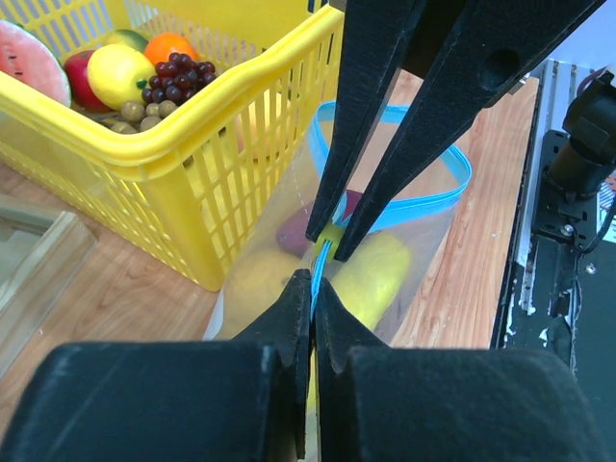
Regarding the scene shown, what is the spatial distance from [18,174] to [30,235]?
0.367 ft

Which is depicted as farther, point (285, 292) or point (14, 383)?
point (14, 383)

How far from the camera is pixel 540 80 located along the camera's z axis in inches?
25.18

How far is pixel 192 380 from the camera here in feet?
0.11

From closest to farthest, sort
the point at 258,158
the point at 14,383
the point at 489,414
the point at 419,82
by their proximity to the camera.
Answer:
the point at 489,414 → the point at 258,158 → the point at 14,383 → the point at 419,82

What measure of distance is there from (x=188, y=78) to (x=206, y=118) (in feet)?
1.00

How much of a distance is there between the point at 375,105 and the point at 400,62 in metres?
0.01

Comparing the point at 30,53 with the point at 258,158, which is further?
the point at 30,53

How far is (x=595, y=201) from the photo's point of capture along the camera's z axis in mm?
471

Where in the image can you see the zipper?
(438, 200)

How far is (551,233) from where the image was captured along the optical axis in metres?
0.44

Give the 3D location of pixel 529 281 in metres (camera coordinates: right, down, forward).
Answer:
(0.240, 0.052, 0.414)

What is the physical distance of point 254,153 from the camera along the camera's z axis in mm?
301

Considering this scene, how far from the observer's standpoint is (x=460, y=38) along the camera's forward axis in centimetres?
8.6

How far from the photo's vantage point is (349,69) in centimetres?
10.1

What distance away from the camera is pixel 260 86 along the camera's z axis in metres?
0.23

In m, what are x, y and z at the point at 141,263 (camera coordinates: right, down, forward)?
(-0.191, 0.032, 0.413)

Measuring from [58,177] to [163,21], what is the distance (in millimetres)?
301
